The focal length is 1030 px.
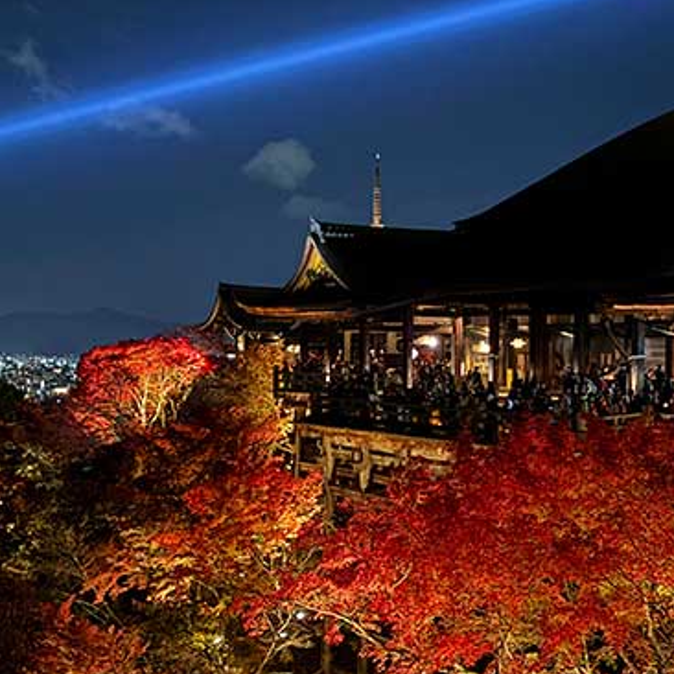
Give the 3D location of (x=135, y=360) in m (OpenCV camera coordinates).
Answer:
(-5.83, 0.70, 30.43)

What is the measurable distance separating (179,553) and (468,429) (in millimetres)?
5725

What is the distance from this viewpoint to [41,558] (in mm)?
19770

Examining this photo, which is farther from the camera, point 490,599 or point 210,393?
point 210,393

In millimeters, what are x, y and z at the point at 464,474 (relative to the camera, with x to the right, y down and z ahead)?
(1846, 1982, 14732)

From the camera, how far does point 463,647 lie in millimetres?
13316

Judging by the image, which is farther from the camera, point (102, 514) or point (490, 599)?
point (102, 514)

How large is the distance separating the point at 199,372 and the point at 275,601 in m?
14.5

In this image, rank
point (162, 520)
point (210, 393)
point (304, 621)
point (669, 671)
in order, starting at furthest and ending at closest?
point (210, 393), point (304, 621), point (162, 520), point (669, 671)

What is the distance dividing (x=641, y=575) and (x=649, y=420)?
14.4 ft

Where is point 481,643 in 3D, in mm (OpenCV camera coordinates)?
(1905, 4049, 13313)

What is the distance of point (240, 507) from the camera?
61.3 feet

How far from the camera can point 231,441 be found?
2063 centimetres

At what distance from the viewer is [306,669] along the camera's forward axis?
25.9 m

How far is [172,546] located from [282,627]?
9.55 feet

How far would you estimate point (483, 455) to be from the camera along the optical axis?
16063 millimetres

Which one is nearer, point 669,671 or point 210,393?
point 669,671

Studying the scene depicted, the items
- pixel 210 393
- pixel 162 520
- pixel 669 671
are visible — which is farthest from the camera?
pixel 210 393

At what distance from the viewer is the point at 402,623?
47.3 ft

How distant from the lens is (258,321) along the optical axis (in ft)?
128

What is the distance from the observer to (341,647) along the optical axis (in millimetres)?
26517

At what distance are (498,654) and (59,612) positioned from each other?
847 cm

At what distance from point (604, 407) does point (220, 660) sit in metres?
8.61
